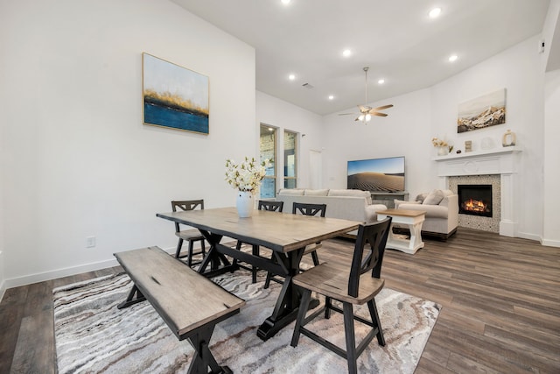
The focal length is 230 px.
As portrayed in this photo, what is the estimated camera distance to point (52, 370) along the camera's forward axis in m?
1.25

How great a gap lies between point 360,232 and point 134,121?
309 cm

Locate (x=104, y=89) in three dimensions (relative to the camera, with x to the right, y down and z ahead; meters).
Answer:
(-2.09, -1.16, 2.69)

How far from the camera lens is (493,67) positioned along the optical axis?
469 cm

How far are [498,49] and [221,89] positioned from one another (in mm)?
5433

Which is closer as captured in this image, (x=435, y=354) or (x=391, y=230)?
(x=435, y=354)

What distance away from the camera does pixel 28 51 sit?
2.28 m

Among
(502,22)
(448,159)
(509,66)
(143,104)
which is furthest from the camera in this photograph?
(448,159)

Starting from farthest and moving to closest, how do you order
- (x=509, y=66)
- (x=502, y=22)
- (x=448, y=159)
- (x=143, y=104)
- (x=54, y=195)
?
(x=448, y=159), (x=509, y=66), (x=502, y=22), (x=143, y=104), (x=54, y=195)

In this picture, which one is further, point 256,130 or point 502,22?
point 256,130

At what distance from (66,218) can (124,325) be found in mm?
1588

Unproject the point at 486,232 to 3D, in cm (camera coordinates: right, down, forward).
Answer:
(434, 95, 474)

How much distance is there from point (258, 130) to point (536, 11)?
5.41m

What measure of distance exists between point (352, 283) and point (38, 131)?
10.7 ft

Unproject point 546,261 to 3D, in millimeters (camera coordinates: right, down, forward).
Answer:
(3478, 971, 2949)

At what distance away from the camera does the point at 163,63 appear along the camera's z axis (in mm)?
3139

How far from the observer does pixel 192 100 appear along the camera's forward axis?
3445mm

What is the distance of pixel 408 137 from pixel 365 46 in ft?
11.2

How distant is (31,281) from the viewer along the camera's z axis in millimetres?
2281

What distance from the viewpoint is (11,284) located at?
218 centimetres

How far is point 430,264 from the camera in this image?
9.50 ft

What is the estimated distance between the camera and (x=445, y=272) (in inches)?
103

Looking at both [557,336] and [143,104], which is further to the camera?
[143,104]
